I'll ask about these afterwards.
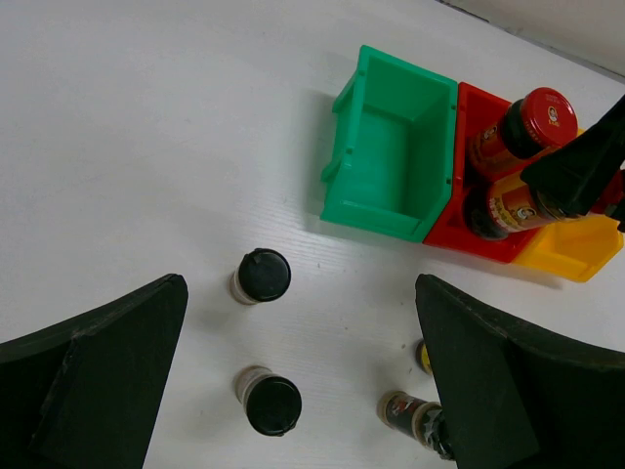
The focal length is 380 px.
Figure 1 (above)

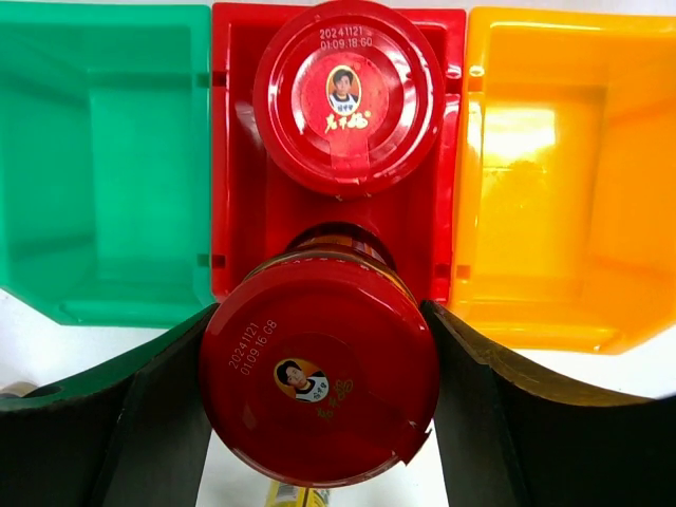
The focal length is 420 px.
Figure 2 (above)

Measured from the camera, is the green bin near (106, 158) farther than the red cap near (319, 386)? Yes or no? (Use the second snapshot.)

Yes

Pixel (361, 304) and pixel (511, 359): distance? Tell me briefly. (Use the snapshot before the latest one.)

As the crow flies, pixel (361, 304) to pixel (511, 359) is 34.2 centimetres.

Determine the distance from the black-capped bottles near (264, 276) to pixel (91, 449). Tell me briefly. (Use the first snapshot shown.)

The black-capped bottles near (264, 276) and pixel (91, 449) sit about 20.5 centimetres from each other.

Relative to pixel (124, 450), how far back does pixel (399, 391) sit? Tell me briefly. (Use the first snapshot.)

The extra depth of pixel (399, 391) over pixel (124, 450) is 30.9 centimetres.

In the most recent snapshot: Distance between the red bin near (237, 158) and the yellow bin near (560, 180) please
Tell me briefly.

Going straight from the red bin near (237, 158) to the yellow bin near (560, 180) covers 20.4 centimetres.

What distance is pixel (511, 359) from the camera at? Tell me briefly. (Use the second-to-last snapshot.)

The range from the camera to pixel (511, 359) is 7.9 centimetres.

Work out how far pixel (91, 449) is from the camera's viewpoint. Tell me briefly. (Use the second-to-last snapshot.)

Seen from the camera, pixel (91, 449) lies at a depth of 8.7 centimetres.

